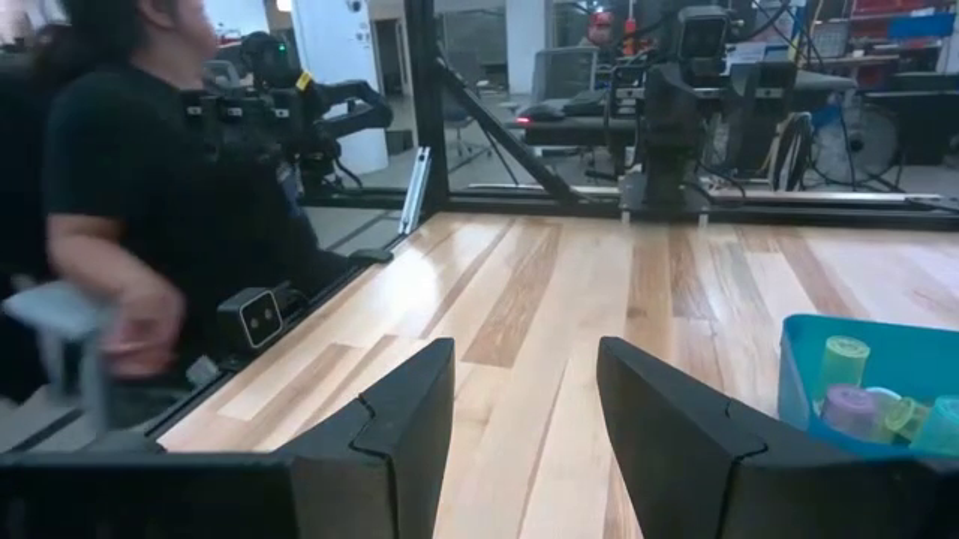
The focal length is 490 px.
How far off is the teal basket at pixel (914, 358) from the fingertips in each gripper direction in inches? Answer in a sentence.
=> It's 10.6 in to the right, 4.2 in down and 7.0 in forward.
